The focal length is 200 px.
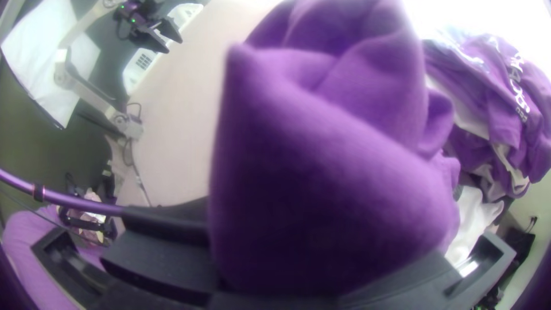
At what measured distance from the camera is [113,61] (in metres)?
0.894

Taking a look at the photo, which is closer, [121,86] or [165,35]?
[165,35]

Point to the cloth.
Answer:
(321, 190)

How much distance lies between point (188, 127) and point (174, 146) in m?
0.067

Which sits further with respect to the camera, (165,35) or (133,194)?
(133,194)

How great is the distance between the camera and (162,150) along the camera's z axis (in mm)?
491

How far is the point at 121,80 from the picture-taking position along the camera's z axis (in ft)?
2.866

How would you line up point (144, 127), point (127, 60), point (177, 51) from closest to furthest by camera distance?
point (144, 127) → point (177, 51) → point (127, 60)

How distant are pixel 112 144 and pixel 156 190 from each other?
68.8cm

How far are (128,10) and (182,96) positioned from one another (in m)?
0.307

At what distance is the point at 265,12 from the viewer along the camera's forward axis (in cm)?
53.8

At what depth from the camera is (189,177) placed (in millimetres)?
419

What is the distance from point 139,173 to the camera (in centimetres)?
50.9

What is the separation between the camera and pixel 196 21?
2.345ft

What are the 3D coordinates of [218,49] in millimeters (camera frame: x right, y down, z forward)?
(-177, -252, 551)

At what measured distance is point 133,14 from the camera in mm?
316

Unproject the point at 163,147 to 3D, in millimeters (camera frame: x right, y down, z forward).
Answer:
(-317, 46, 493)

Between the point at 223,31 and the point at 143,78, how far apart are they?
463 millimetres
